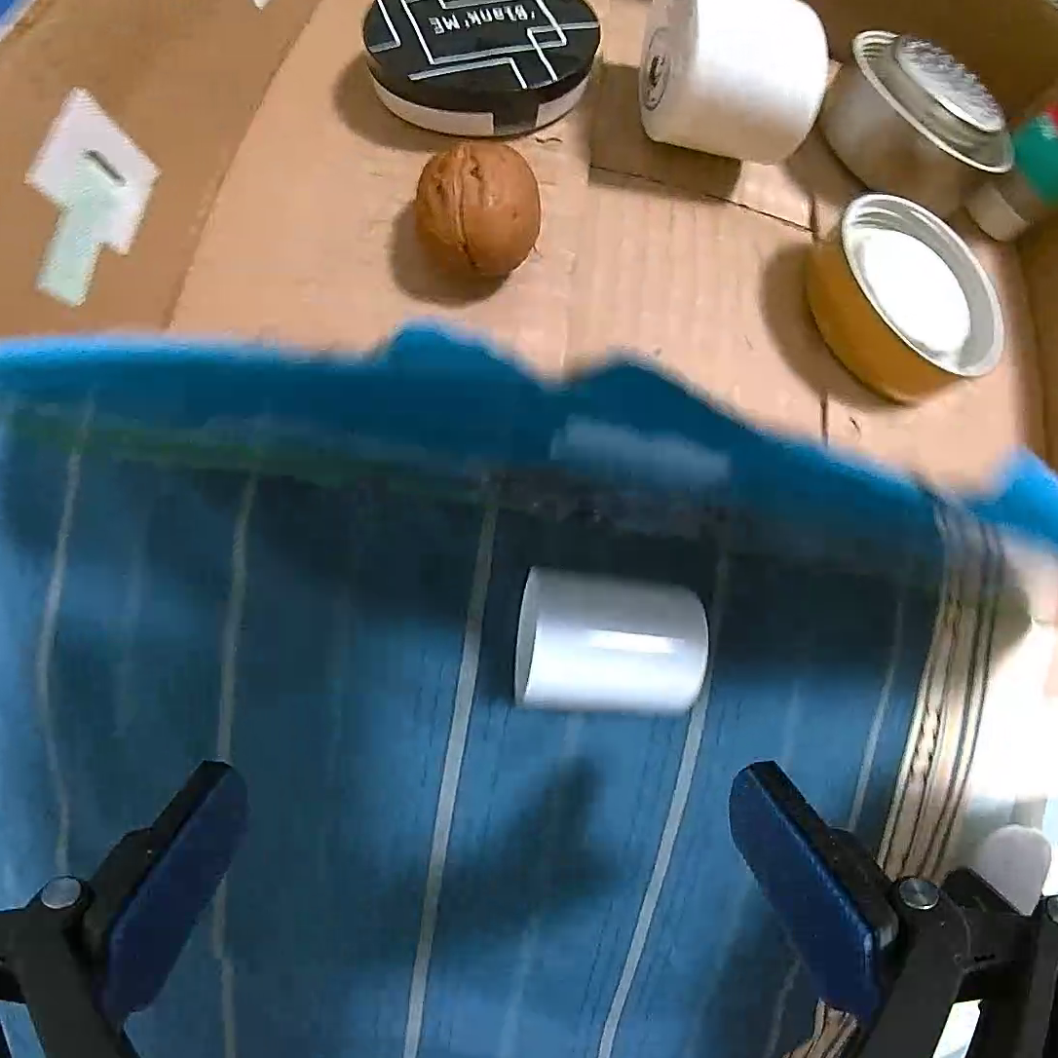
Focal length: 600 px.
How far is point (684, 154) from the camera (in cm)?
14.4
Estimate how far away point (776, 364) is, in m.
0.145
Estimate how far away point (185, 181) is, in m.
0.123
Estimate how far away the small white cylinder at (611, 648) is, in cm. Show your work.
Physical size ~ 3.0 cm
Edge pixels: (606, 710), (618, 579)
Apparent size = sqrt((618 - 606)**2 + (710 - 579)**2) = 132 px
Depth = focal length * physical size / apparent size = 600 * 3.0 / 132 = 13.6 cm
